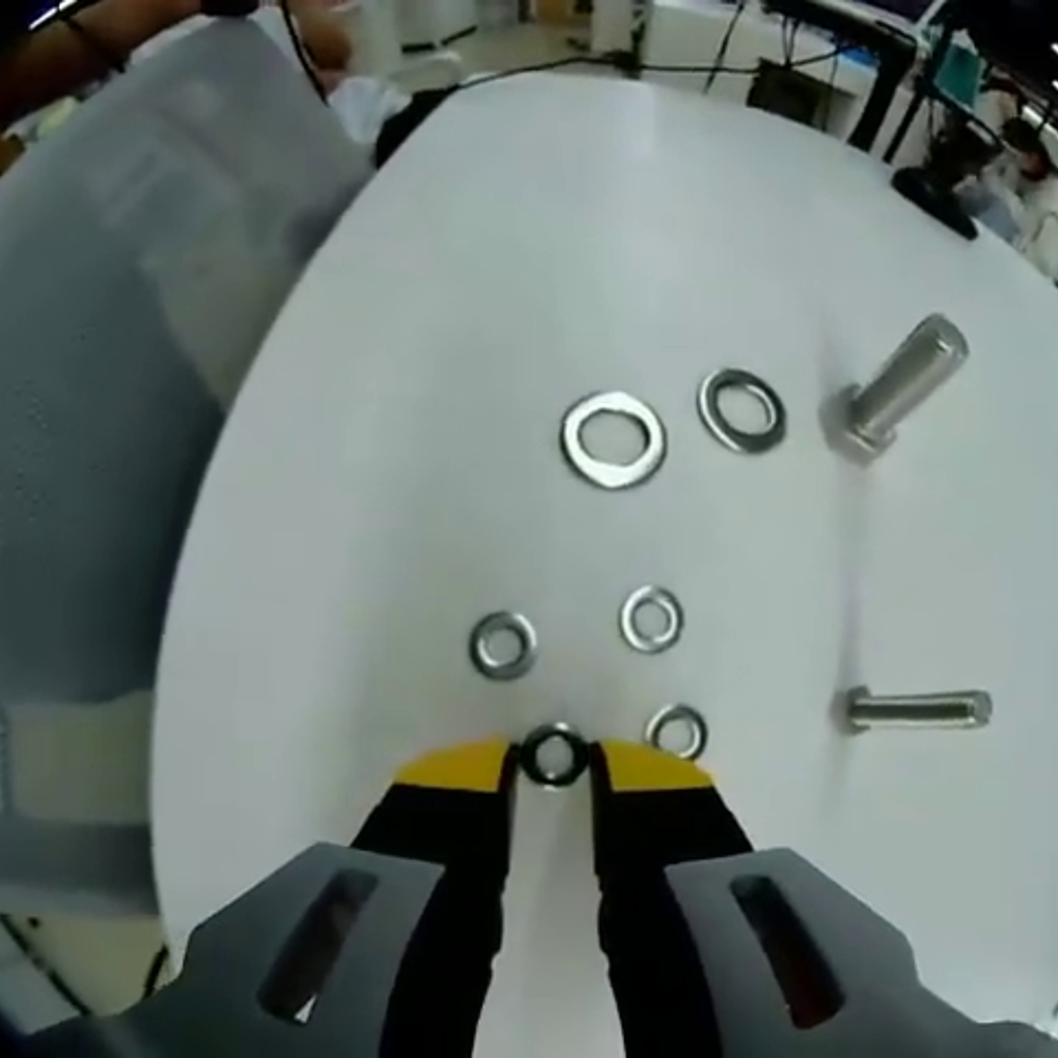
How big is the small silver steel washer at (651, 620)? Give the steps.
Real span ≈ 2.0 cm
Endpoints: (651, 585), (651, 653)
Span in pixels = 653 − 585 = 68 px
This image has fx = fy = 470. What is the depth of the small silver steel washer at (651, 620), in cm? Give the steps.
Distance from the camera = focal length × real span / span in pixels = 470 × 2.0 / 68 = 13.8 cm
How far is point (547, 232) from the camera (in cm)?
18.1
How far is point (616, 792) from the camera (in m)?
0.08
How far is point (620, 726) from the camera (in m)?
0.12
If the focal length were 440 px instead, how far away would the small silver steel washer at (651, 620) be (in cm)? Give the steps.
Distance from the camera = focal length × real span / span in pixels = 440 × 2.0 / 68 = 12.9 cm
